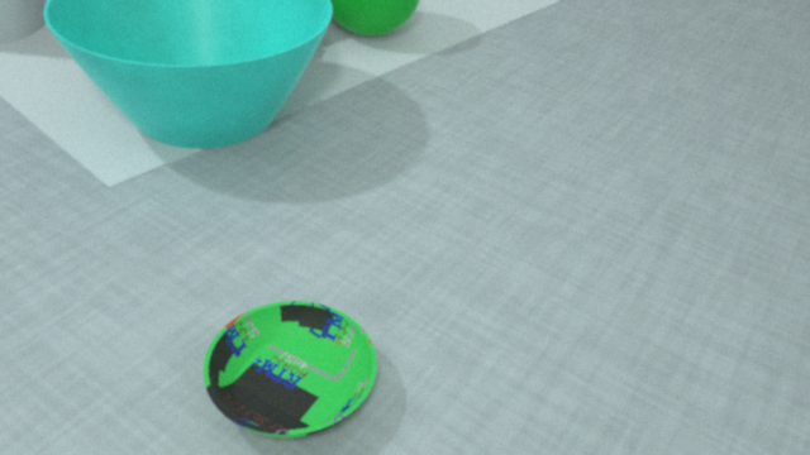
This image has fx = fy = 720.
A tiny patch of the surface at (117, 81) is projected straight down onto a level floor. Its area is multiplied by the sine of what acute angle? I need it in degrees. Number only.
25
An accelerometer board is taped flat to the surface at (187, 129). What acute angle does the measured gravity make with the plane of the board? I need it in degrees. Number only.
29
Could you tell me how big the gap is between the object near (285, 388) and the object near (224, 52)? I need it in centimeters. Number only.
10.6
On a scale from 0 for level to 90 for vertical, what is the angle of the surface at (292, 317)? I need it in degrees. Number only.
55
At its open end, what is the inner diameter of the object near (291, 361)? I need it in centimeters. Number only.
5.4
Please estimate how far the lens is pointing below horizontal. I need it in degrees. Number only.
39
